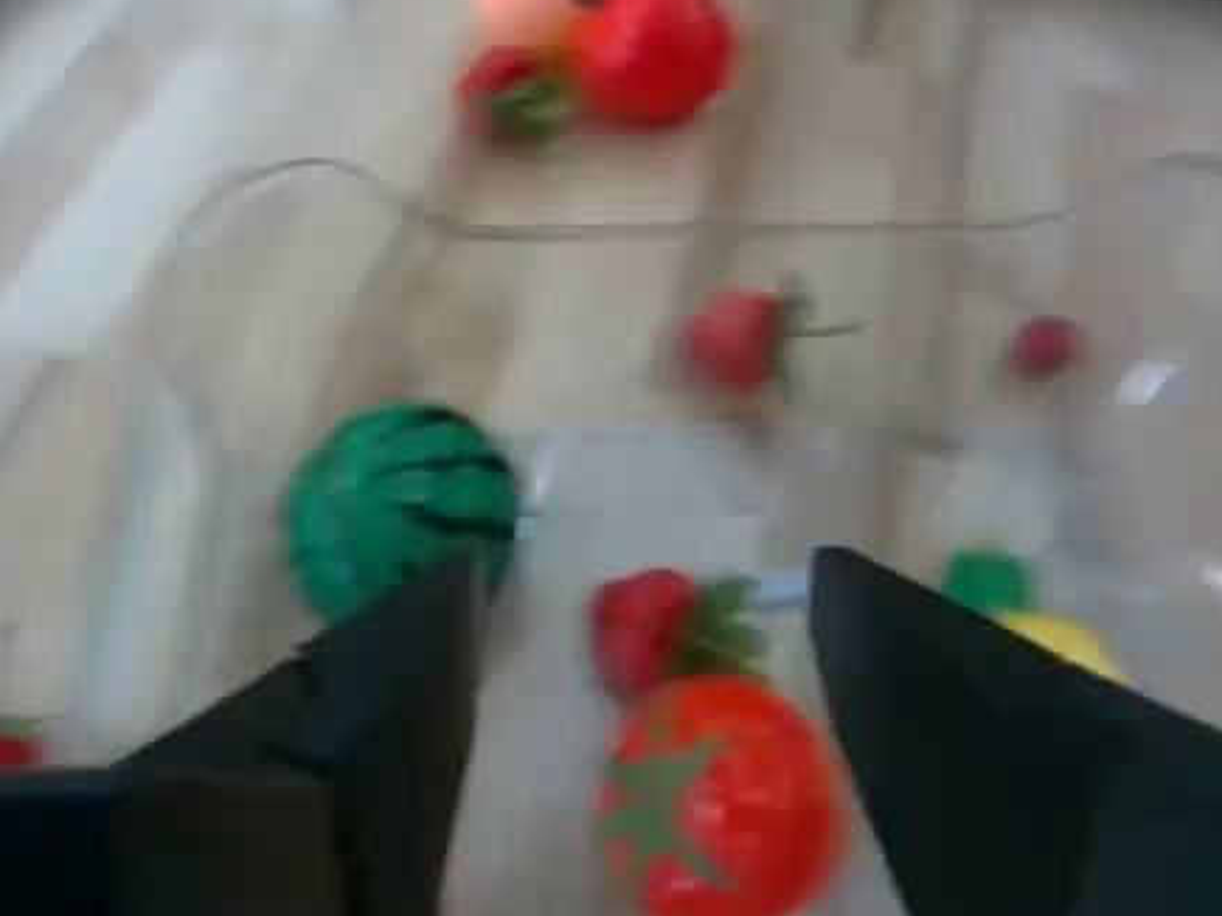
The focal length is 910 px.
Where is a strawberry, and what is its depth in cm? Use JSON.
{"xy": [667, 627], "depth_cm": 22.7}
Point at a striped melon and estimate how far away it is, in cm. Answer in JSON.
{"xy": [400, 495], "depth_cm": 20.8}
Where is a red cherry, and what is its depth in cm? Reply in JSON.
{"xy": [1049, 341], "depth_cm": 29.4}
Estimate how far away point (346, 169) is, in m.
0.343
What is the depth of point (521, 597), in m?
0.262
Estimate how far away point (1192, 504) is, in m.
0.281
